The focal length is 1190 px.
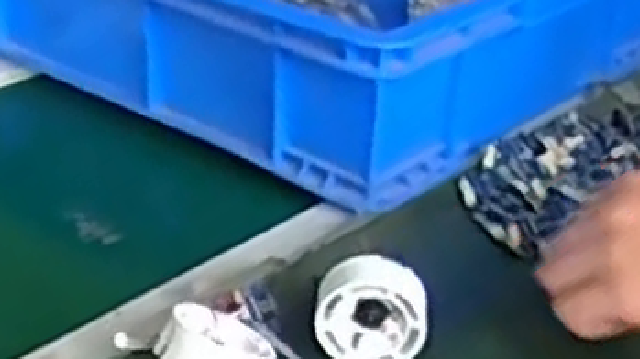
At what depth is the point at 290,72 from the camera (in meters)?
0.74

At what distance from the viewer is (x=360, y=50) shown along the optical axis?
0.70 metres

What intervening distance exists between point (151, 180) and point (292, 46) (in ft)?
0.52

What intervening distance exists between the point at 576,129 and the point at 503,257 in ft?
0.56

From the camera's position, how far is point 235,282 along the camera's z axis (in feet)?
2.12

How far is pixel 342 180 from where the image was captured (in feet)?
2.46

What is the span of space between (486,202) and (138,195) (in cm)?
23.3

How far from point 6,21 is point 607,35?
0.47 meters

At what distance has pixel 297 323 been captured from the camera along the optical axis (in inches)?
25.09

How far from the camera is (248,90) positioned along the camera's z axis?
772mm

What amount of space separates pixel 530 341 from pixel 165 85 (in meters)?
0.32

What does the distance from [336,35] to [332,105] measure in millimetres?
50

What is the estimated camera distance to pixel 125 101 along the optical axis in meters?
0.86

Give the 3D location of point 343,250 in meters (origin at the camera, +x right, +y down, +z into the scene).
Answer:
(0.013, 0.039, 0.670)

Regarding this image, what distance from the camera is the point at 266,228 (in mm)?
745

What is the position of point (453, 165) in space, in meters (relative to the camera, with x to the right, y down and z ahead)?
(0.086, -0.009, 0.785)

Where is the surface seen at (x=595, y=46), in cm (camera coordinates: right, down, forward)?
(20.2, -9.9, 89.7)

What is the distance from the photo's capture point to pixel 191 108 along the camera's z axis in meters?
0.82
